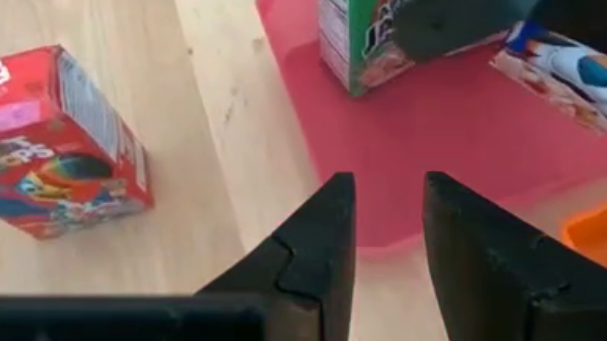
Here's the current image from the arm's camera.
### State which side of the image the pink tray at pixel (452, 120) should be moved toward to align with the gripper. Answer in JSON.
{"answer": "left"}

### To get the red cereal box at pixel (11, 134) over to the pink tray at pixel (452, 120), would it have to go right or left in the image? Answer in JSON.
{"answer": "right"}

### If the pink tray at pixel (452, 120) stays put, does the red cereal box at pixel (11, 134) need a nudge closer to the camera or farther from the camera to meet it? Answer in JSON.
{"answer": "farther"}

